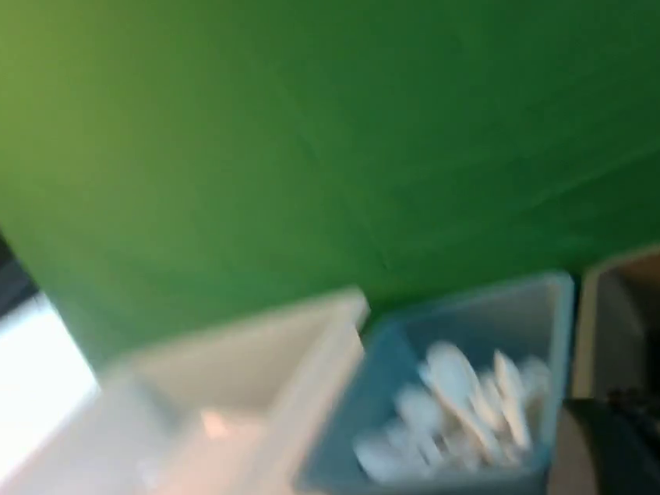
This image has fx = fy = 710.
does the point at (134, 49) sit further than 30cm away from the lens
yes
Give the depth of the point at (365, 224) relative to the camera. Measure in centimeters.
79cm
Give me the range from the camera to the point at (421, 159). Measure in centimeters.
73cm
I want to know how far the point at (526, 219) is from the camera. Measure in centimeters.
72cm
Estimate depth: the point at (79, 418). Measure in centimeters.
85cm
